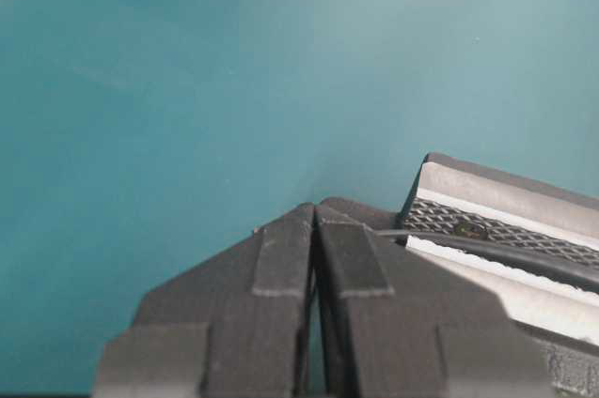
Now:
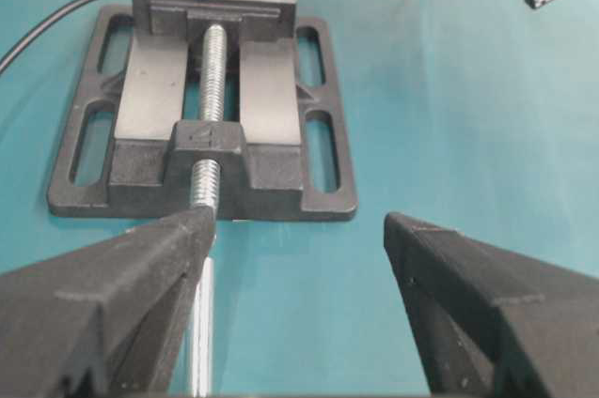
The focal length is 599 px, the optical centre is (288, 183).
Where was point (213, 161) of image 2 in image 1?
out of view
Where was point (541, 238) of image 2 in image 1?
out of view
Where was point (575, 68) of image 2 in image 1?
out of view
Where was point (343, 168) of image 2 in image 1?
out of view
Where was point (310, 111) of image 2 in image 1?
out of view
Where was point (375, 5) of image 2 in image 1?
out of view
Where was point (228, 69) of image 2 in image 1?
out of view
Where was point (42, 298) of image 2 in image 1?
on the gripper
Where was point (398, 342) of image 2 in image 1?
out of view
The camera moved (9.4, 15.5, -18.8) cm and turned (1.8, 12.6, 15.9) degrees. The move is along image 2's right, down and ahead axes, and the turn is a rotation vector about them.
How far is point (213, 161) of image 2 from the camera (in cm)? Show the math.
In image 1: out of view, so can't triangulate
Depth ≈ 29.6 cm
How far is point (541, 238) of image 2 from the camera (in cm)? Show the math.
In image 1: out of view, so can't triangulate
Depth ≈ 35.2 cm
